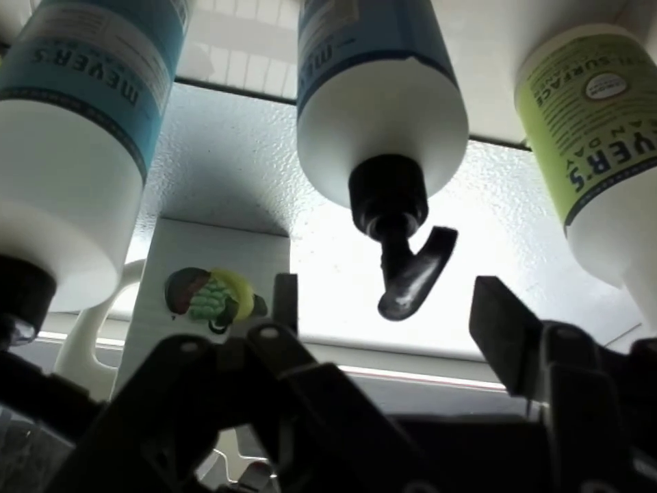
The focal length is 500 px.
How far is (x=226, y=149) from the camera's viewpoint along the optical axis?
1.103 feet

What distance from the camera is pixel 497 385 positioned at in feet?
1.953

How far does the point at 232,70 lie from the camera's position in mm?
292

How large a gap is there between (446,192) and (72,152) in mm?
283

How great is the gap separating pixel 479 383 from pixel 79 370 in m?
0.436

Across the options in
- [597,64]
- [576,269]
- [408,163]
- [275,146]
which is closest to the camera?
[408,163]

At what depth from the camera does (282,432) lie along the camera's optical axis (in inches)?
4.06

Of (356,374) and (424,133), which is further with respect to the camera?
(356,374)

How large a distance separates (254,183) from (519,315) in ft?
0.840

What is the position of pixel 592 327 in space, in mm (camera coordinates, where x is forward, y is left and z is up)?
(552, -276, -86)

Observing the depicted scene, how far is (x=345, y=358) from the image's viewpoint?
0.565 m

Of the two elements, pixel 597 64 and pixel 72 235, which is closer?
pixel 72 235

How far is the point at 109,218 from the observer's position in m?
0.152

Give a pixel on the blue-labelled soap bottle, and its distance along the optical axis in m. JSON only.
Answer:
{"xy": [382, 123], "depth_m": 0.183}

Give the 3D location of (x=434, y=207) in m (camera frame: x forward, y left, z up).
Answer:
(0.390, -0.080, 0.029)

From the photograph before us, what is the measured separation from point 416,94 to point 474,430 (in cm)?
12.4

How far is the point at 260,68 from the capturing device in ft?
0.959

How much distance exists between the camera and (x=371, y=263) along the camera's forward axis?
0.446 meters
